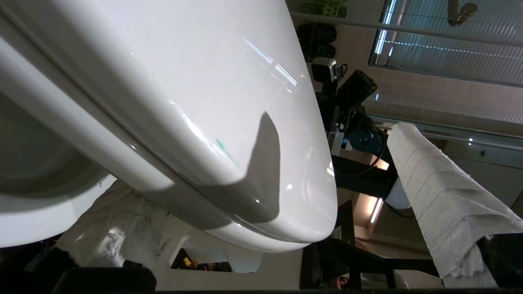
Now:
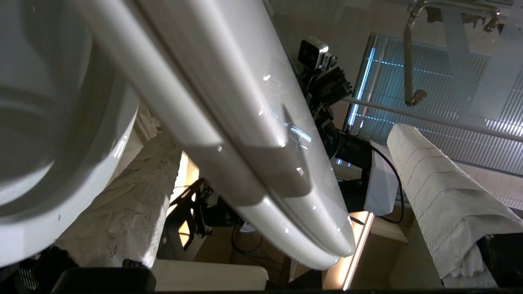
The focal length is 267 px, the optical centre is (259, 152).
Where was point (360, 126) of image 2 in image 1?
[389, 54]
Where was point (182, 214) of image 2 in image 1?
hidden
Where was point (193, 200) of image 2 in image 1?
hidden
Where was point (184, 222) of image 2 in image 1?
hidden
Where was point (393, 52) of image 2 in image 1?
out of view
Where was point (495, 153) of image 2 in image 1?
out of view
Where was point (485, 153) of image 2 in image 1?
out of view
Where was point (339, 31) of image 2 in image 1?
out of view
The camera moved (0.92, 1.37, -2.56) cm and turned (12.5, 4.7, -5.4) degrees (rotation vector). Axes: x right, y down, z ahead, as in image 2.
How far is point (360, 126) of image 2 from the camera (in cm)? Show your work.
Match in image 1: (389, 54)
Lens distortion: small
Corrected for the turn = (389, 54) rotated by (-12.5, -4.7, 5.4) degrees = (363, 129)
Shift in x = 363 - 360 = 3 px, too small to triangulate
Depth ≈ 142.4 cm
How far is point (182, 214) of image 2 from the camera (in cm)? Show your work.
Match in image 1: hidden, so can't triangulate
Depth ≈ 61.6 cm
